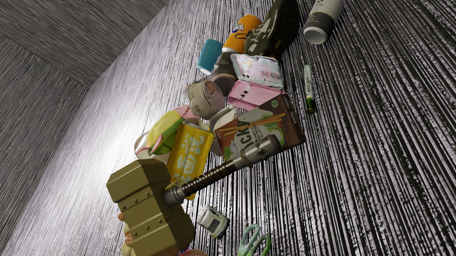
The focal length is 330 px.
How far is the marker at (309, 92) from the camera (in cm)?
69.7
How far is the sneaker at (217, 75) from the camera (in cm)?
100.4
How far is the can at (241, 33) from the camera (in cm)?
101.4
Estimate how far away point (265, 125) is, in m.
0.663
